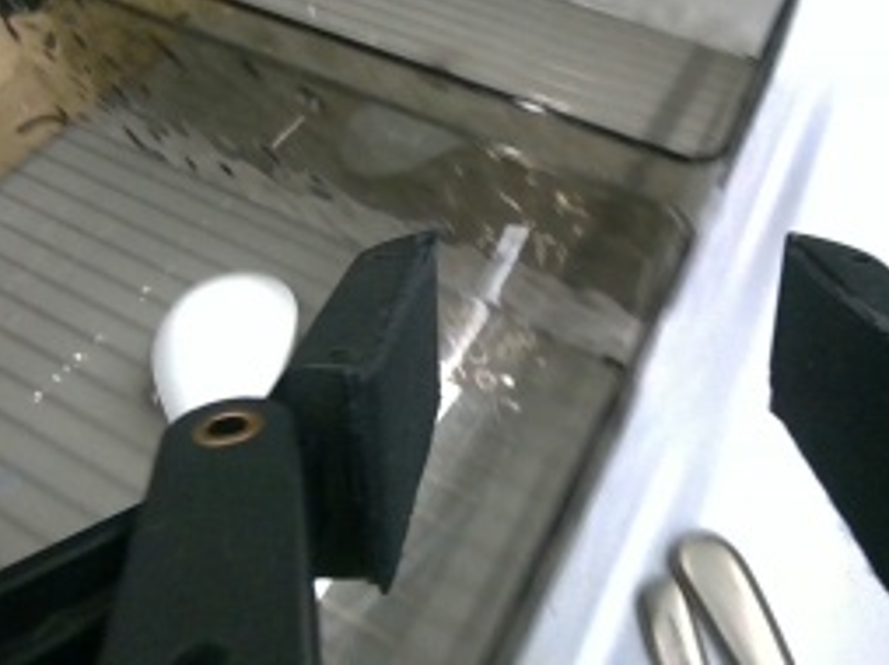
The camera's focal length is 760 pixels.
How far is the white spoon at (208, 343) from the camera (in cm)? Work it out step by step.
Actual size ≈ 4.2 cm
Edges: (153, 358), (295, 322)
Size in the image = √((295 - 153)² + (358 - 322)²) = 146 px
Depth = focal length · actual size / size in the image = 760 · 4.2 / 146 = 21.9 cm
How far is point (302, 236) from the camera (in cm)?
26.6
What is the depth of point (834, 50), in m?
0.34
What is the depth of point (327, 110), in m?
0.22
